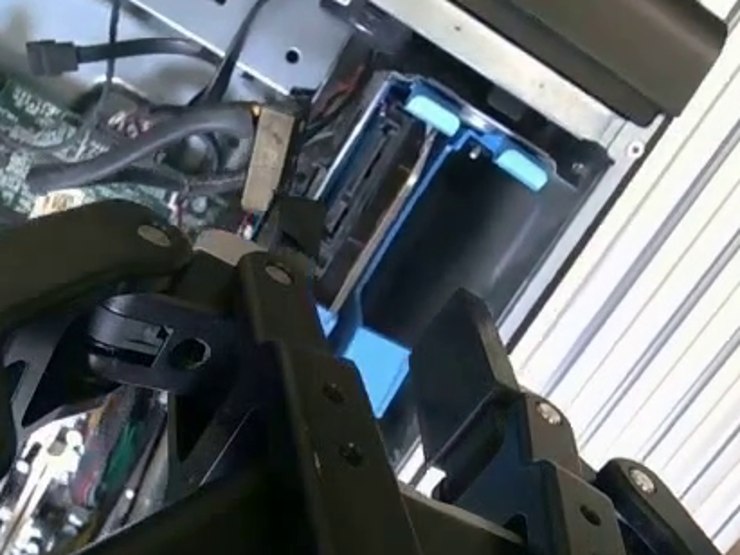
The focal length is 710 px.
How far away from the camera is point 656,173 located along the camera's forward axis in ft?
1.262

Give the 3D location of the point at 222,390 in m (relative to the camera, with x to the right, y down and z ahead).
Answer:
(-0.023, 0.017, 0.108)

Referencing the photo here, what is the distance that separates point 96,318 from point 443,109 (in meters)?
0.135

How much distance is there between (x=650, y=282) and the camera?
403mm

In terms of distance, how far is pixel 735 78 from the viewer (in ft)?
1.224

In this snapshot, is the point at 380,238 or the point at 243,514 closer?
the point at 243,514

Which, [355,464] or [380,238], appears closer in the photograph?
[355,464]

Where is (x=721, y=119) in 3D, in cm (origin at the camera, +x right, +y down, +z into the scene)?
(18.3, -8.2, 37.9)

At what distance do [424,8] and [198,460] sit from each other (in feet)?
0.451

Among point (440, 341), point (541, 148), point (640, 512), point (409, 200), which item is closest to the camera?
point (640, 512)

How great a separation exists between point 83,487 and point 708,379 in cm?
34.9

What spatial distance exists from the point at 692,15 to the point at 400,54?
0.268ft

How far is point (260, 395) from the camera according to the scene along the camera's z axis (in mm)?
93

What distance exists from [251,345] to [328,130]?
0.548 ft

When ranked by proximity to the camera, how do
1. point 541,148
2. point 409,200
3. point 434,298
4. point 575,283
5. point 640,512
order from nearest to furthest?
point 640,512
point 541,148
point 409,200
point 434,298
point 575,283

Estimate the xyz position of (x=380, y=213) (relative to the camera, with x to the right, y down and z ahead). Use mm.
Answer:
(3, -20, 223)

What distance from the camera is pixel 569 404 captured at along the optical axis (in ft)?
1.378

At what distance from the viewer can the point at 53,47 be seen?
294 millimetres

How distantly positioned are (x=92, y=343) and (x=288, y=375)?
3.0cm

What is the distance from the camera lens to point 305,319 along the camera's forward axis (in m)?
0.109

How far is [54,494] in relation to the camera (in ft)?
1.242

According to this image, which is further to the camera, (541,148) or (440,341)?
(541,148)

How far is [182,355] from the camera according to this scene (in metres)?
0.105
